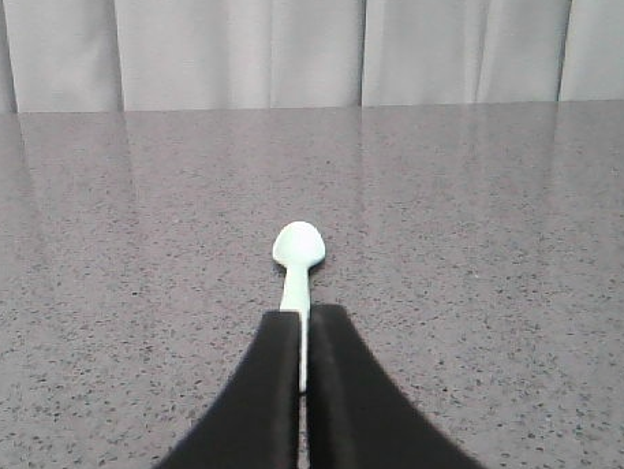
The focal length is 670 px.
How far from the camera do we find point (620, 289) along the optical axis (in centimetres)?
39.5

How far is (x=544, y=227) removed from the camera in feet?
1.542

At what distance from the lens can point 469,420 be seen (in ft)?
0.973

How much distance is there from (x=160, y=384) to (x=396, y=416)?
0.820ft

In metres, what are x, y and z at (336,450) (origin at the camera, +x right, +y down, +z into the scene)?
(0.003, 0.025, 0.081)

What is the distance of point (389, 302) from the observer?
38.2 centimetres

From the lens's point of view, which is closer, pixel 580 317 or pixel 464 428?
pixel 464 428

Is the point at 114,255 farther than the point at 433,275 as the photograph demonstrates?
Yes

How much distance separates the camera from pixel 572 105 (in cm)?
76.3

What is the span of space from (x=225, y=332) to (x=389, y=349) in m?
0.084

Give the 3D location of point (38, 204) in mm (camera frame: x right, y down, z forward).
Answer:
(-208, -23, 518)

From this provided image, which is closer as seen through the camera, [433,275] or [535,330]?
[535,330]

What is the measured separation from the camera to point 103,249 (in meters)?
0.446

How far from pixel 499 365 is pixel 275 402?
26.2 centimetres

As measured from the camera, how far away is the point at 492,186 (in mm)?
544

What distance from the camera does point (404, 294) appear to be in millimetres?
390

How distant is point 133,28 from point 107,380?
1.669 feet

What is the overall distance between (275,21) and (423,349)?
49.4cm

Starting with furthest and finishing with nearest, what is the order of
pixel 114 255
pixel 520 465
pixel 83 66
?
pixel 83 66 → pixel 114 255 → pixel 520 465

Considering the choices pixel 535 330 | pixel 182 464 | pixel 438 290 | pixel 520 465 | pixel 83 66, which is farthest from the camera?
pixel 83 66

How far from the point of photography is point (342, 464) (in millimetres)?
78

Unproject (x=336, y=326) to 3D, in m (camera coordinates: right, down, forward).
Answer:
(0.004, 0.015, 0.111)

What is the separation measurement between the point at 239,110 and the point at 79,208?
29.9cm
